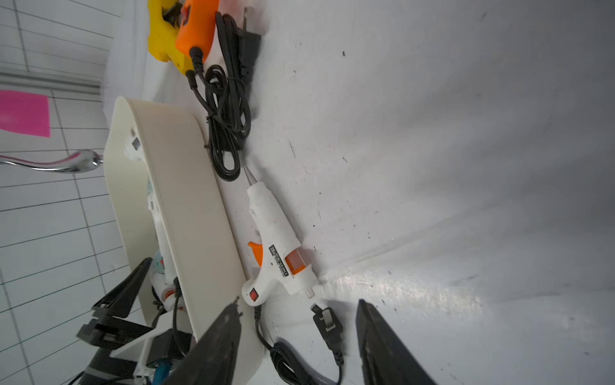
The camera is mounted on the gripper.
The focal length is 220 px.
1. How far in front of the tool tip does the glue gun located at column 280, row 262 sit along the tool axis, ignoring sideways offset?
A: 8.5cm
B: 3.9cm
A: 8.5cm
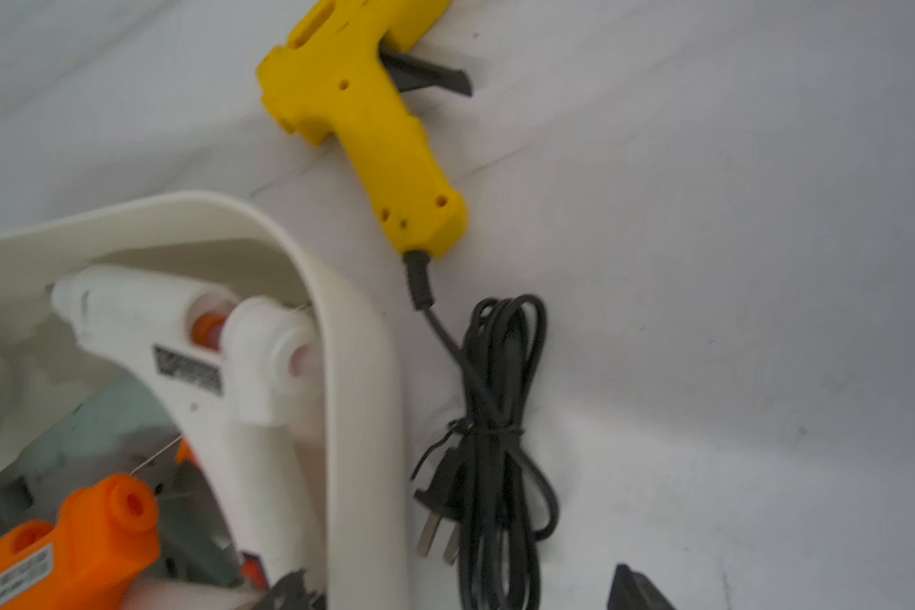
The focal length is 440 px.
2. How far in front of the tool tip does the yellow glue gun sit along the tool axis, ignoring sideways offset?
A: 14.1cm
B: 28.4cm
A: 14.1cm
